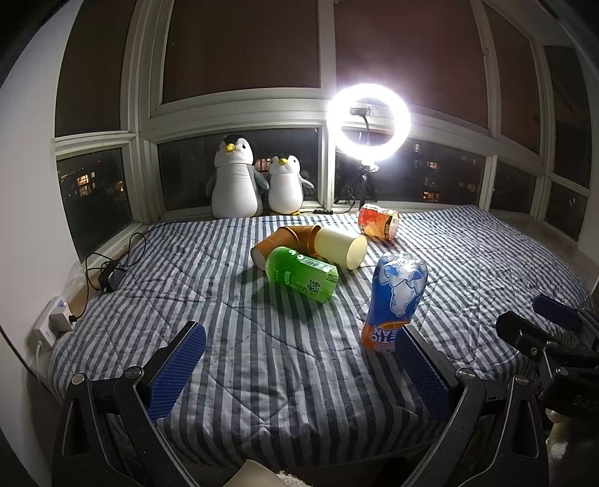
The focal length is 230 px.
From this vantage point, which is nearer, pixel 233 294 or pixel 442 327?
pixel 442 327

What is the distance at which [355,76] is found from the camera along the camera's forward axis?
2.138 ft

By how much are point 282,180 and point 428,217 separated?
0.548 meters

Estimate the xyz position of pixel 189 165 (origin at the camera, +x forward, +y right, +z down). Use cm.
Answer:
(77.9, -43.6, -35.4)

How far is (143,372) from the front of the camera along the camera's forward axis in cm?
6.6

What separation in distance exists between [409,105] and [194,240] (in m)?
0.927

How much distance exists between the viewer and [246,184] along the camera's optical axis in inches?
27.99

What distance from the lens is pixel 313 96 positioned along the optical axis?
65.4 centimetres

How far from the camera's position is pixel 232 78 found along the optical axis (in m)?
0.609

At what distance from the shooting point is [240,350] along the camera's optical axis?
285mm

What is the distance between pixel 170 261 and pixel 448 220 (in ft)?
2.999

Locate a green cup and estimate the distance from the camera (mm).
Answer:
[301,273], 374 mm

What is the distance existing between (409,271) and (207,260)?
432 mm

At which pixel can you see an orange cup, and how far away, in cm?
[378, 221], 56.8 cm

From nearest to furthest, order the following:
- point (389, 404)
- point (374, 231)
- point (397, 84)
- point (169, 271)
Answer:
1. point (389, 404)
2. point (169, 271)
3. point (374, 231)
4. point (397, 84)

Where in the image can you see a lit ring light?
(369,122)

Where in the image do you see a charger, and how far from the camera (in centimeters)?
(111, 277), 37.9 centimeters

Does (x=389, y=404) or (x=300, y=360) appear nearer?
(x=389, y=404)

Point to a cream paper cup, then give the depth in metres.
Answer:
(340, 247), 0.449 metres

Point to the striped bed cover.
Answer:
(261, 355)

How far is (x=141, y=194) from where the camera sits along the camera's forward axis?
0.720 meters

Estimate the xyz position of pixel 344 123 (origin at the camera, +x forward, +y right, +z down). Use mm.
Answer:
(701, 155, -462)

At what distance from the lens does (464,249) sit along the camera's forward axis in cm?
53.4
